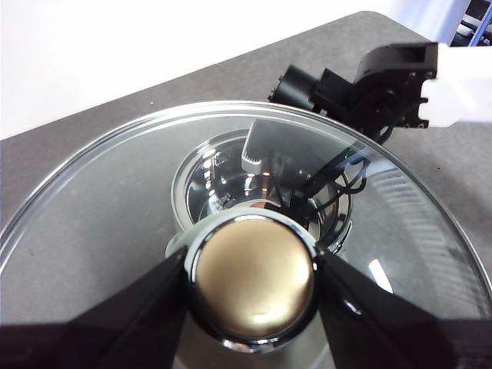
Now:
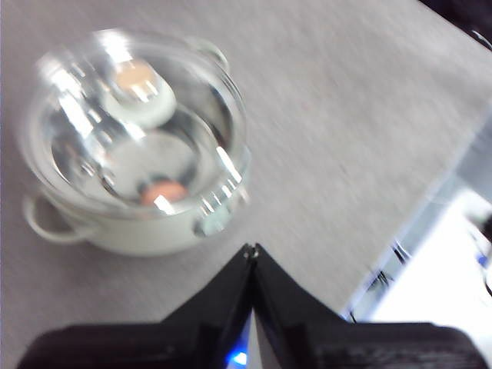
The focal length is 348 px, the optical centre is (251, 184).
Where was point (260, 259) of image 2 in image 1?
on the gripper
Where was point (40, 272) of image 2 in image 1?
hidden
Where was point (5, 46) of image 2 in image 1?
hidden
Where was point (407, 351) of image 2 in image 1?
on the gripper
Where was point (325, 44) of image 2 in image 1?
[428, 131]
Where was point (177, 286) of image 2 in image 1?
hidden
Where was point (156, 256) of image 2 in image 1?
hidden
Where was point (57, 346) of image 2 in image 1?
on the gripper
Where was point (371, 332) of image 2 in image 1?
on the gripper
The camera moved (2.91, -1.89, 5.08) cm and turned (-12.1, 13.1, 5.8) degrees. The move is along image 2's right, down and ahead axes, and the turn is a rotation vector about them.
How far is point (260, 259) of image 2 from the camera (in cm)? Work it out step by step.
Match in image 1: it moves with the camera, so can't triangulate
Estimated depth ≈ 11.5 cm
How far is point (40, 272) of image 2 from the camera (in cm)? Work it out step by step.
Match in image 1: hidden, so can't triangulate
Estimated depth ≈ 43.4 cm
